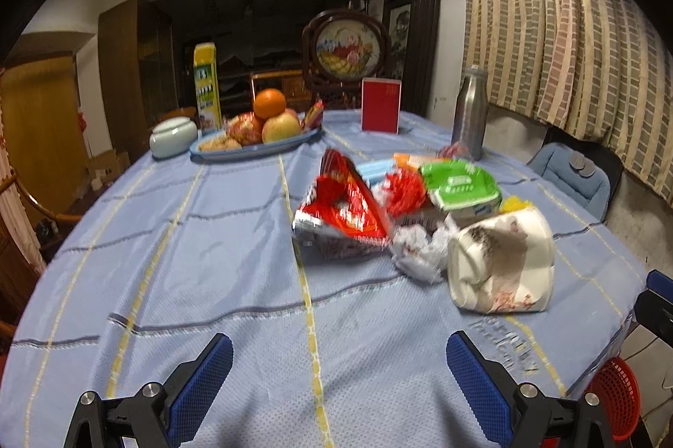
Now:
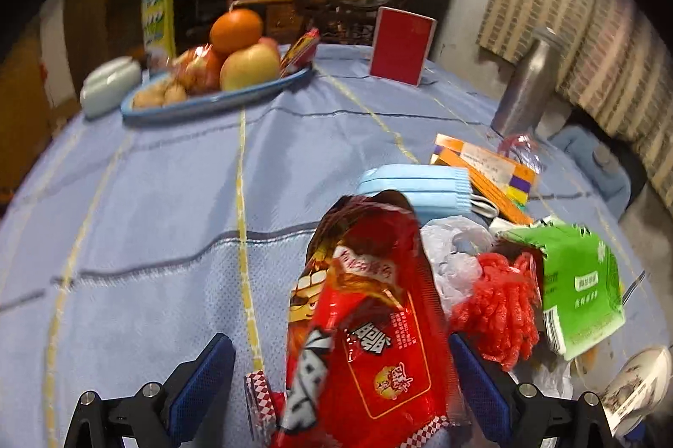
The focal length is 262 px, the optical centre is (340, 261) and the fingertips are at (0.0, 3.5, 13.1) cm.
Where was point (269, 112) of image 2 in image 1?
[295, 155]
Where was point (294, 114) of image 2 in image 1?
[311, 156]
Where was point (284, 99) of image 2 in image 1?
[304, 148]
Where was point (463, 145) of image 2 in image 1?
[409, 156]
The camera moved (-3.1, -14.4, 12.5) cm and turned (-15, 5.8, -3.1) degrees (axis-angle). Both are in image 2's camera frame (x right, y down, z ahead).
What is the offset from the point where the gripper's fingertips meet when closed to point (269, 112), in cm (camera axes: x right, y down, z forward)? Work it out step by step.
In image 1: (295, 155)
Lens distortion: too large to triangulate
Depth by eye ≈ 23.8 cm
Right of the camera ≈ -7.5 cm
Down from the camera ≈ -15.8 cm
From the fingertips = (right, down, depth) − fingertips = (-7.5, -15.8, 23.8) − (0.0, 3.5, 13.1) = (-7.5, -19.3, 10.7) cm
Between the fingers? no
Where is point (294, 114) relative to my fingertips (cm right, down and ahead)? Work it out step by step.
In image 1: (311, 156)
Lens distortion: too large to triangulate
Depth by eye ≈ 25.1 cm
Right of the camera ≈ -5.0 cm
Down from the camera ≈ -16.1 cm
From the fingertips = (right, down, depth) − fingertips = (-5.0, -16.1, 25.1) − (0.0, 3.5, 13.1) = (-5.0, -19.6, 12.0) cm
Between the fingers? no
